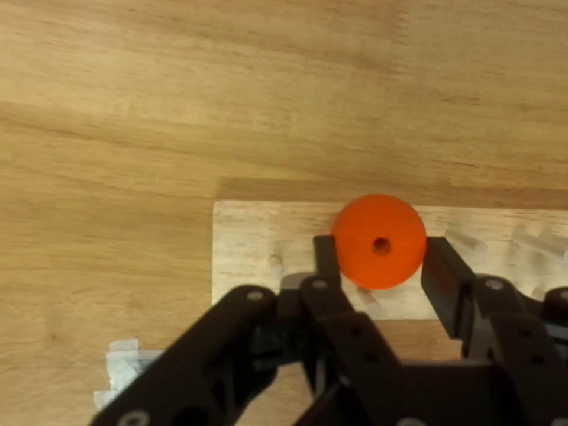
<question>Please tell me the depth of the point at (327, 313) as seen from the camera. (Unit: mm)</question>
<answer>109 millimetres</answer>
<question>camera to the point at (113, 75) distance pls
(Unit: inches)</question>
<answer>7 inches</answer>
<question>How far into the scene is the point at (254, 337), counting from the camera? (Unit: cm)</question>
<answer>11 centimetres</answer>
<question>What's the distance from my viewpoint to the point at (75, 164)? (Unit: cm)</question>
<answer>19 centimetres</answer>
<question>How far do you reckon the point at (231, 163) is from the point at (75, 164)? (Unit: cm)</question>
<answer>7 centimetres</answer>
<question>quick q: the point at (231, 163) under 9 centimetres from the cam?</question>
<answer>Nope</answer>
